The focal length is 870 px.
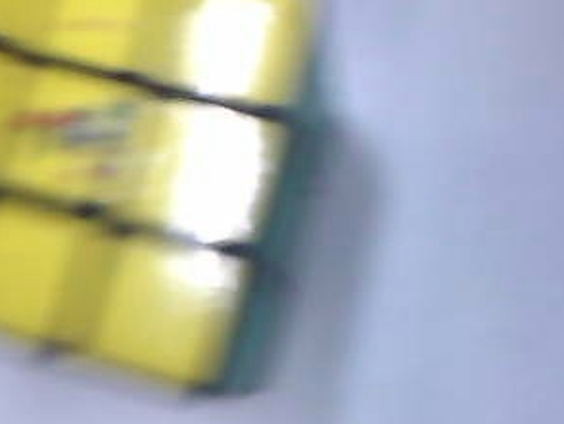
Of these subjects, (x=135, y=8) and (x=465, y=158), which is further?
(x=465, y=158)

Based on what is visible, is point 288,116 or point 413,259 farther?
point 413,259

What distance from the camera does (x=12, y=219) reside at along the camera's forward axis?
0.12 m

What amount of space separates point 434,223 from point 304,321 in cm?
3.2

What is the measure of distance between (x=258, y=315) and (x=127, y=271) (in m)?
0.03

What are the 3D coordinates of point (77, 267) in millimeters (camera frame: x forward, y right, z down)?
(118, -28, 7)

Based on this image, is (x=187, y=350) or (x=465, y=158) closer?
(x=187, y=350)

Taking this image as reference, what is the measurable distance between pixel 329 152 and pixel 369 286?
2.8 centimetres

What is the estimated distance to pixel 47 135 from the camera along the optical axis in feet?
0.40

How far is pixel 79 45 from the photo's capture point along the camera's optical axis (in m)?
0.12

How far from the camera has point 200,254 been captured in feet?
0.38

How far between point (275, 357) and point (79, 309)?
0.06m

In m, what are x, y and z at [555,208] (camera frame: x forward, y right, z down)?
(0.168, 0.053, -0.001)

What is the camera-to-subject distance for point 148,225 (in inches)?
4.63

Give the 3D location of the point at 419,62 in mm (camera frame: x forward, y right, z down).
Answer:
(175, 28, -30)

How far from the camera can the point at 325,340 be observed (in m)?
0.17

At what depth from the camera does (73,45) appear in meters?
0.12

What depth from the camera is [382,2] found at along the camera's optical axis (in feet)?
0.58

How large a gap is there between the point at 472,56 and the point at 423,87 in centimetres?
1.2

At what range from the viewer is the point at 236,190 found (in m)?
0.12

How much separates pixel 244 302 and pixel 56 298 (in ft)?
0.08
